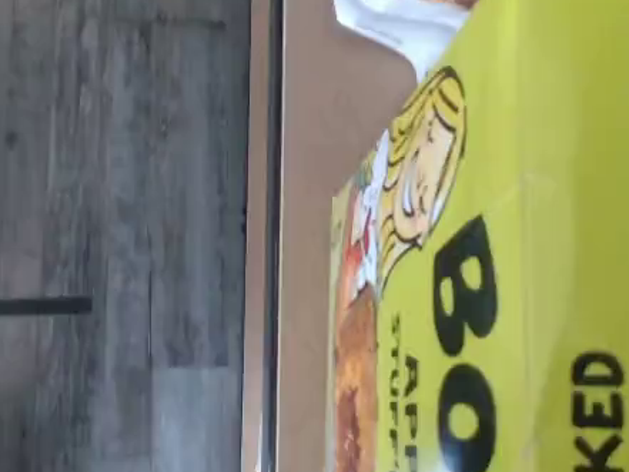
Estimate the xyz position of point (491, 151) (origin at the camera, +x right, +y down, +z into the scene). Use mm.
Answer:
(27, -13, 134)

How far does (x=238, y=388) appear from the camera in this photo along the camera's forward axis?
38.53 inches

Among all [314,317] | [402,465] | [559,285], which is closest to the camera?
[559,285]

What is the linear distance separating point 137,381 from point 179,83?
36.2 cm

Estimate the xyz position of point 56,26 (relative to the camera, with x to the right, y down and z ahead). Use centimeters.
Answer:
(-31.0, -25.0, 106.0)

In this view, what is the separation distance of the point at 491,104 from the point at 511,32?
0.011 meters

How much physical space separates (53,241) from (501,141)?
92.6cm

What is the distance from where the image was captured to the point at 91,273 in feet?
3.255

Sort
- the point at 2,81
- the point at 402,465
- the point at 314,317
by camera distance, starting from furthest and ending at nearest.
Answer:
1. the point at 2,81
2. the point at 314,317
3. the point at 402,465

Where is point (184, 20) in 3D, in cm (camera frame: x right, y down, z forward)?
(-15.9, -26.3, 107.9)

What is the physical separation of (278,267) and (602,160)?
0.166 metres

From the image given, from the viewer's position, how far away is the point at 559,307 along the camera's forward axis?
4.68 inches

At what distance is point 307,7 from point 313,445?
14.5 centimetres

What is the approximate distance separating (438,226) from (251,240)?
2.617ft

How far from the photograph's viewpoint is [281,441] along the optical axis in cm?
26.0

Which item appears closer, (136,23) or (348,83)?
(348,83)

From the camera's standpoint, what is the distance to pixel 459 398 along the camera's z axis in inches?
5.35

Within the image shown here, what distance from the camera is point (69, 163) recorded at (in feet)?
3.348

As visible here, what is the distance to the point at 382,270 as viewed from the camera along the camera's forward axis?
19.2 centimetres

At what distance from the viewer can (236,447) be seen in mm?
963

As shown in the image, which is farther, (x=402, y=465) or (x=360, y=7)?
(x=360, y=7)

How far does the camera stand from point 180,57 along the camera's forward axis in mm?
1067

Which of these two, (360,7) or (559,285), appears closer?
(559,285)
